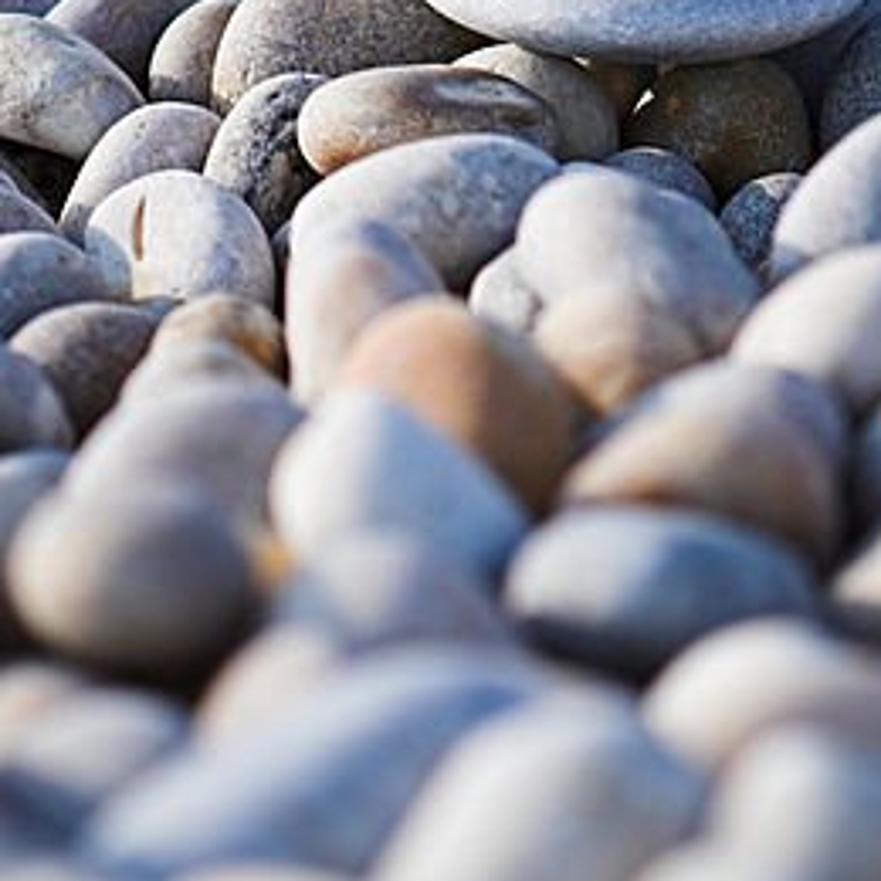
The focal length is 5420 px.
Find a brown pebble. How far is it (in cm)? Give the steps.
Pixel: (415, 113)
Edge pixels: (296, 123), (547, 106)
Apparent size = sqrt((547 - 296)^2 + (123 - 106)^2) = 252 px
True size ≈ 4.9 cm
Distance = focal length * true size / apparent size = 5420 * 4.9 / 252 = 105.4 cm
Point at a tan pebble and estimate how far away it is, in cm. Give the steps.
Pixel: (730, 452)
Edge pixels: (594, 442), (838, 462)
Apparent size = sqrt((838 - 594)^2 + (462 - 442)^2) = 245 px
True size ≈ 4.1 cm
Distance = focal length * true size / apparent size = 5420 * 4.1 / 245 = 90.7 cm
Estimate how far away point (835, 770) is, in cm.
82.0
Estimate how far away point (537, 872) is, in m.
0.807
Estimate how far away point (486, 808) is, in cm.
81.4
